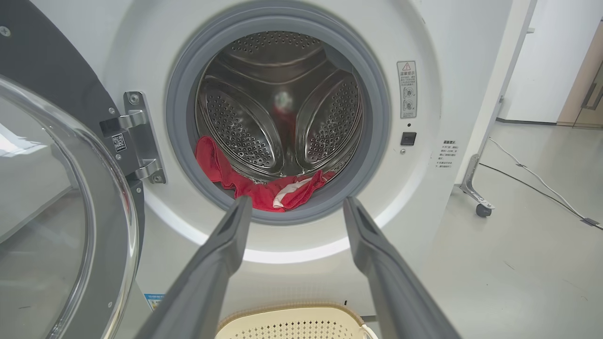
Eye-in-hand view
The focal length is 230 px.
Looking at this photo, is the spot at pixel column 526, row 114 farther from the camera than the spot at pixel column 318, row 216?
Yes.

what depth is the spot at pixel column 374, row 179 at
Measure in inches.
14.7 inches.

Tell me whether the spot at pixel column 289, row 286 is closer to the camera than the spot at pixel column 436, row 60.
No.

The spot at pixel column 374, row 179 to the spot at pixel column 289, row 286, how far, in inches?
10.9 inches.

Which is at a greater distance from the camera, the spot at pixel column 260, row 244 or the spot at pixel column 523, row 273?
The spot at pixel column 523, row 273.

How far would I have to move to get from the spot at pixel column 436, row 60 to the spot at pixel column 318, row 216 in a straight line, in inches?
11.2 inches.

